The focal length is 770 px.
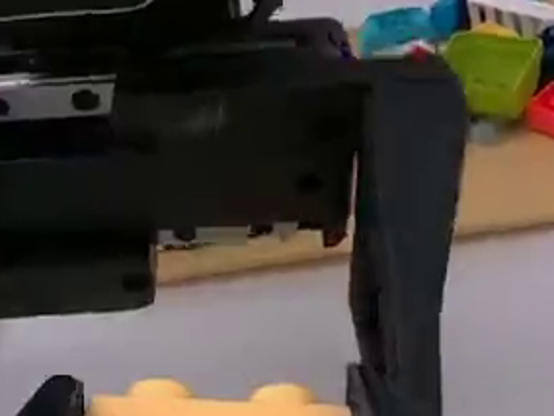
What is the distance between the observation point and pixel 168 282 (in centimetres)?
51.0

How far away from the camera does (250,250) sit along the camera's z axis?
1.666ft

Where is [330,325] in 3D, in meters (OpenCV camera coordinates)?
(0.030, 0.067, 0.454)

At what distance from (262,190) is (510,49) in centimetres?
40.8

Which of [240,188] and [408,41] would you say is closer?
[240,188]

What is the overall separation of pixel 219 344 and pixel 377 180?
1.109 ft

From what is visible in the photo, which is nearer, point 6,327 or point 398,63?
point 398,63

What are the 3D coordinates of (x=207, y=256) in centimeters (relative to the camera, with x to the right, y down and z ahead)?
(-4.7, 3.2, 51.2)

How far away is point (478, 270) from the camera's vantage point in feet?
1.51

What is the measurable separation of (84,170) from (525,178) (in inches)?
15.26

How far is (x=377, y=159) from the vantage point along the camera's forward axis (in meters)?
0.14

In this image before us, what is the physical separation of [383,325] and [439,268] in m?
0.01

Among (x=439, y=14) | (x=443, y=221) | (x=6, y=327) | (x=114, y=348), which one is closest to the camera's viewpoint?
(x=443, y=221)

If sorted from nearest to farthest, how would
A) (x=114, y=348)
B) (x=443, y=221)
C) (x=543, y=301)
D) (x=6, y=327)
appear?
(x=443, y=221)
(x=543, y=301)
(x=114, y=348)
(x=6, y=327)

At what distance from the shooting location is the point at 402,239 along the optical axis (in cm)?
13.6

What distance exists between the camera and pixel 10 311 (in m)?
0.19

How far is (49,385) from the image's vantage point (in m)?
0.09

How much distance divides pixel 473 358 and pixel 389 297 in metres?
0.30

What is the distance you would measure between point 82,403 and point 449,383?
0.35 meters

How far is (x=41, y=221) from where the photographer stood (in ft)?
0.59

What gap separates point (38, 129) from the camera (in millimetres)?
171

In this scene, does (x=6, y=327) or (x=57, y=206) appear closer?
(x=57, y=206)

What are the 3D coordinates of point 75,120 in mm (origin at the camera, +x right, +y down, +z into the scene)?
(-46, -20, 169)
